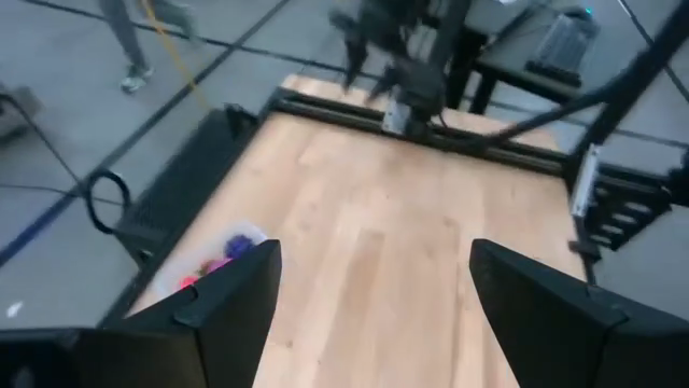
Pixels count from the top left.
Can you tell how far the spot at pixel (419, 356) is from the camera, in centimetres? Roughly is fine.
52 cm
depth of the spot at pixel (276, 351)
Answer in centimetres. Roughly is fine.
51 cm
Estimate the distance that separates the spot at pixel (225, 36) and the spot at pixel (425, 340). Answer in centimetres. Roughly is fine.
298 cm
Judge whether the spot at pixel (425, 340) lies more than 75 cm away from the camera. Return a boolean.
False
